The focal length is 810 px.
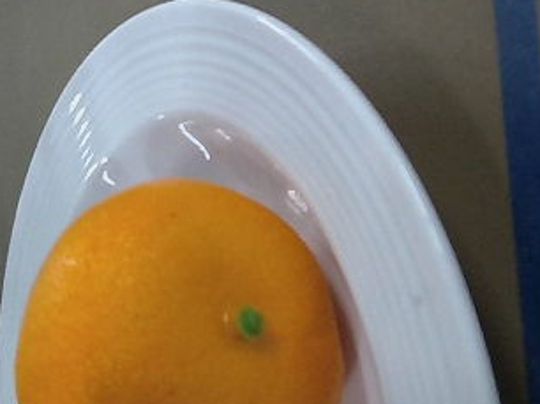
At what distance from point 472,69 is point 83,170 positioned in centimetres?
13.1

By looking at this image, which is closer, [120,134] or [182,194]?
[182,194]

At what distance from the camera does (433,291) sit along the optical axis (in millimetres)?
149

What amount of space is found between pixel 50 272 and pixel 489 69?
0.368 ft

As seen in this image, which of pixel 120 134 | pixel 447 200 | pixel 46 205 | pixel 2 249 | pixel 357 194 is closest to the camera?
pixel 357 194

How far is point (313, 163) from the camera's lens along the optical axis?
0.18 metres

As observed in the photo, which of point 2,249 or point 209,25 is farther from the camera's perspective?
point 2,249

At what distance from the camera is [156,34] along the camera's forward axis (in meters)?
0.22

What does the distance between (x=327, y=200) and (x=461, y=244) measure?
3.3 cm

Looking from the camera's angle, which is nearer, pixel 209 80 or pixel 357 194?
pixel 357 194

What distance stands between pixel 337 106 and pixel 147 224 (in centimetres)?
5.4

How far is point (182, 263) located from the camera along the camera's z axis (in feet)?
0.60

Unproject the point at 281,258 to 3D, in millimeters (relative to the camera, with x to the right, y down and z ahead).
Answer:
(2, 13, 189)

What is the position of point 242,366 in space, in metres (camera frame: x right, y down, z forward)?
(-0.006, 0.035, 0.177)

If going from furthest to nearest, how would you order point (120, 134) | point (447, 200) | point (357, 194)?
1. point (120, 134)
2. point (447, 200)
3. point (357, 194)

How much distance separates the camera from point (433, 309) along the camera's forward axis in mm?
150

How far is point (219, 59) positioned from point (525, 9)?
0.235 ft

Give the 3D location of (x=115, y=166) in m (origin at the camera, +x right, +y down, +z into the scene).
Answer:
(-0.048, -0.011, 0.250)

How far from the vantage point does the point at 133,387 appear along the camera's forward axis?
17.6 cm

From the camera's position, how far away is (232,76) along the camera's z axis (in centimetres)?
19.7

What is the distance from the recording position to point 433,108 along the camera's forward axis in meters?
0.19

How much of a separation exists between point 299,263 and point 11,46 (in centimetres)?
25.9

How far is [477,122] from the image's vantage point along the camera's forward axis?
0.593 feet
